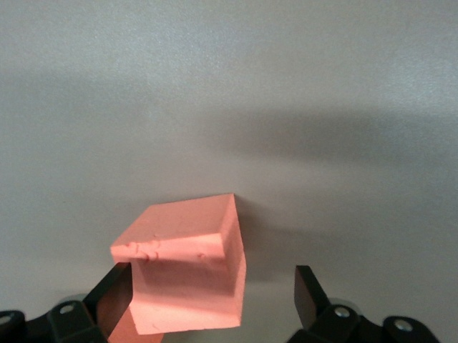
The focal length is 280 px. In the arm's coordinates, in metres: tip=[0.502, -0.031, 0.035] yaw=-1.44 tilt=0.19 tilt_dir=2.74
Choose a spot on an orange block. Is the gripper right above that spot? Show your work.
Orange block: pixel (187, 275)
Spot straight below the gripper: (213, 279)
Error right in the picture ≈ -0.011 m
Error up in the picture ≈ 0.013 m
Picture right, in the arm's axes = (cos(yaw), sin(yaw)) = (cos(-1.44), sin(-1.44)) = (0.130, -0.991)
Picture up, in the arm's axes = (-sin(yaw), cos(yaw)) = (0.991, 0.130)
Move = error right × picture right + error up × picture up = -0.011 × (0.130, -0.991) + 0.013 × (0.991, 0.130) = (0.011, 0.013) m
Goal = tip + move = (0.502, -0.031) + (0.011, 0.013) = (0.513, -0.018) m
Distance to move = √(0.011² + 0.013²) = 0.017 m
Lined up (within 0.02 m)? 0.017 < 0.02, so yes
